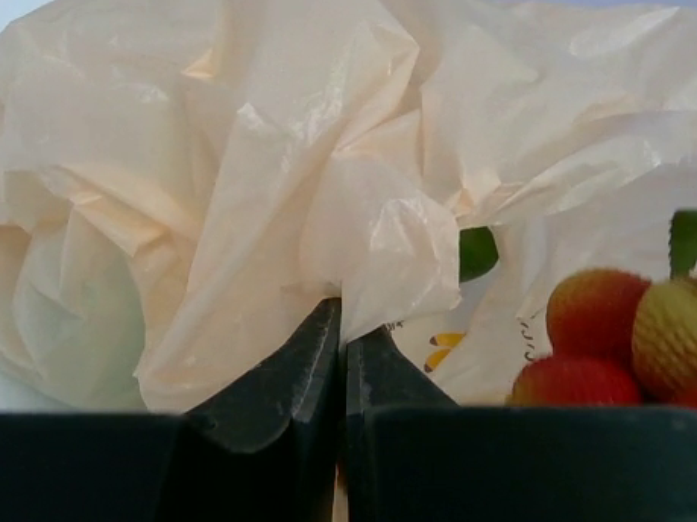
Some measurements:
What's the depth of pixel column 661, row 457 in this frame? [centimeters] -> It's about 3.2 cm away.
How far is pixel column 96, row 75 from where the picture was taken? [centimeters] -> Estimated at 16.7 cm.
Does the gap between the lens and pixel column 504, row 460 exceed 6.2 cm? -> No
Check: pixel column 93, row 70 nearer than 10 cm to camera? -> No
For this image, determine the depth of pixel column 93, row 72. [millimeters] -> It's roughly 167 mm from the lens.
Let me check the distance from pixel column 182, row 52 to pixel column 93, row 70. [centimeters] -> Estimated: 2.7 cm.
